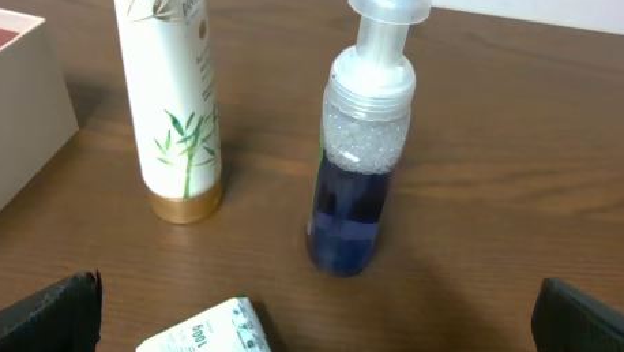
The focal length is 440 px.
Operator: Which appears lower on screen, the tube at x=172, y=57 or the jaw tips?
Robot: The jaw tips are lower in the image.
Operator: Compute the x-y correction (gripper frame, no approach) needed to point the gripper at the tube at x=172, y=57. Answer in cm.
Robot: Move 6.8 centimeters to the left and 2.5 centimeters up.
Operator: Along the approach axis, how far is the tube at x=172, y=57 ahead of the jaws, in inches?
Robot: The tube at x=172, y=57: 5.3 inches.
